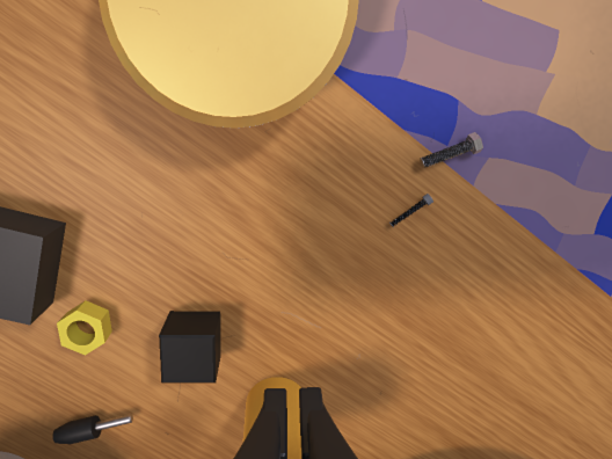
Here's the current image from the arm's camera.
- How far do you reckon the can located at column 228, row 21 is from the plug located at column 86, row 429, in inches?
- 7.6 in
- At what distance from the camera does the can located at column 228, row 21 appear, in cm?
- 14.4 cm
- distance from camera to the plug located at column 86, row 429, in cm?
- 21.5 cm
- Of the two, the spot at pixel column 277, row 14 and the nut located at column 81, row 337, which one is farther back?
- The nut located at column 81, row 337
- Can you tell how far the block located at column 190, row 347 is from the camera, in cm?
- 19.1 cm
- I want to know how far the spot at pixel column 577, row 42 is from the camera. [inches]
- 7.5 in
